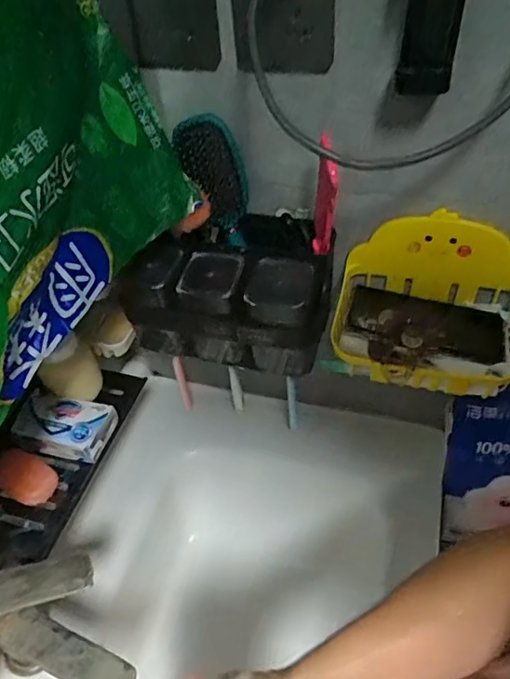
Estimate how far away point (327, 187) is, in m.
0.46
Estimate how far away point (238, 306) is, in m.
0.52
